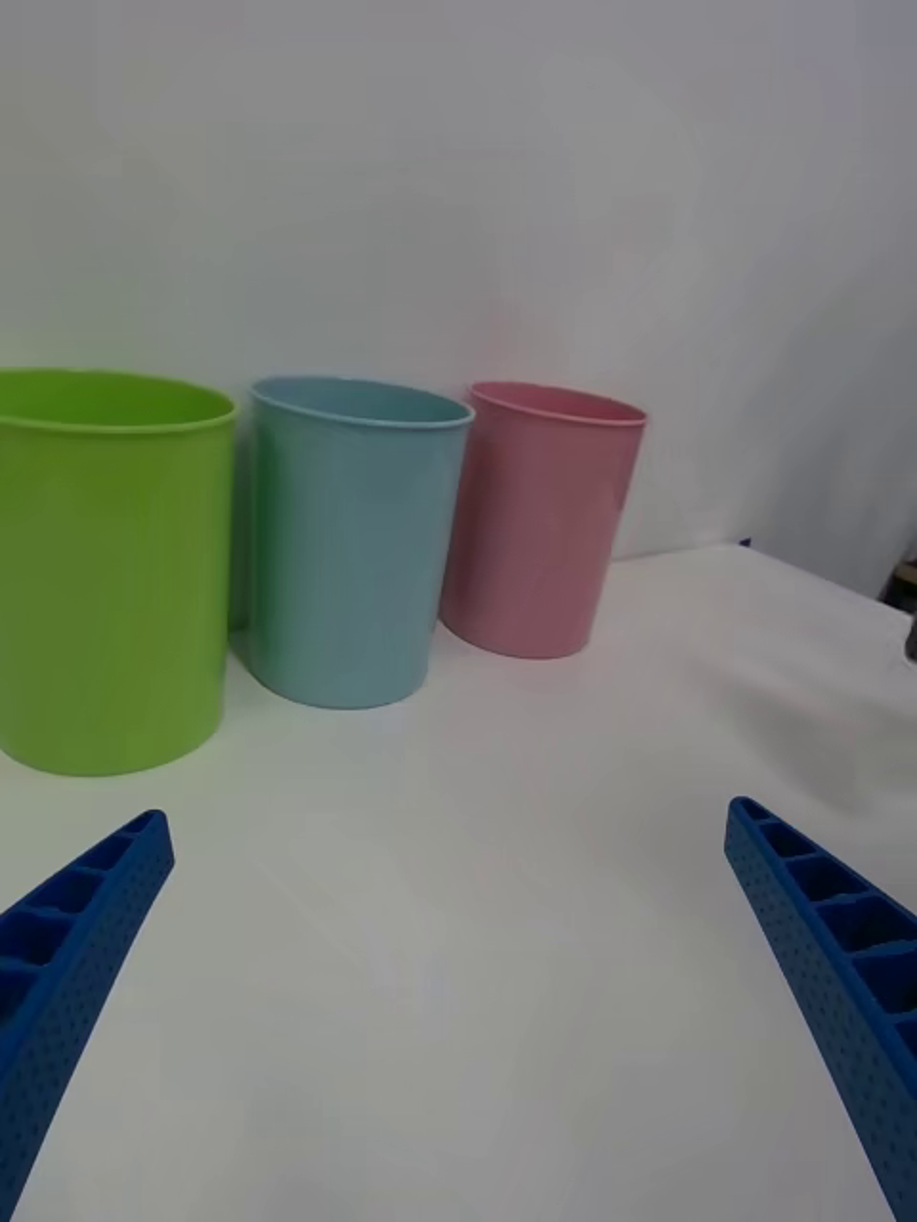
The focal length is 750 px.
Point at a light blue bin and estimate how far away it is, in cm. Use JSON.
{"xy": [348, 545], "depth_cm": 49.3}
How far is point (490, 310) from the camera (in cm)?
65.3
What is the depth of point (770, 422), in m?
0.995
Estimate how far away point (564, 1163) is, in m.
0.295
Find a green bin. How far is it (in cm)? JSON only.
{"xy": [107, 573], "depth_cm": 40.2}
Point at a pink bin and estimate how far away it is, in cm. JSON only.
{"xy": [539, 518], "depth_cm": 60.8}
